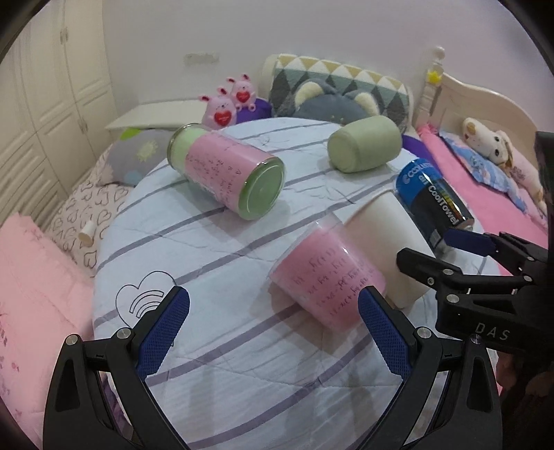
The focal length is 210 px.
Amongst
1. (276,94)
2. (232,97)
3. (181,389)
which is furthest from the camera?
(276,94)

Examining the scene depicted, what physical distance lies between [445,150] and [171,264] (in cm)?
116.5

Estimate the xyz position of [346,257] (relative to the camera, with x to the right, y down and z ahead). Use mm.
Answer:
(47, 19, 128)

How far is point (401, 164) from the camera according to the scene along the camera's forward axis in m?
0.309

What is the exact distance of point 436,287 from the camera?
95 mm

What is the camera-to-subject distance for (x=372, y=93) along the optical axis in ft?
2.458

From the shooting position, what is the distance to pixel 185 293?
0.106 m

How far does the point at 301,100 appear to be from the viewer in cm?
77.3

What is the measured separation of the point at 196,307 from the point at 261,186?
0.118 metres

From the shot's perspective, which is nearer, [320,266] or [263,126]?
[320,266]

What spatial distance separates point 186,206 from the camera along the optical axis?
0.729 feet

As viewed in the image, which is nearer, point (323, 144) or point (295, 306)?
point (295, 306)

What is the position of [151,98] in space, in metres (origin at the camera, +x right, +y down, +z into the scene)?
(-0.898, -0.956, 1.183)

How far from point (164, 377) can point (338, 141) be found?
1.033 feet

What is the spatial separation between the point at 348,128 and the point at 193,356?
0.302 metres

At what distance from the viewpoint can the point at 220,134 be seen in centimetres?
20.6

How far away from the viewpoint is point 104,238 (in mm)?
189
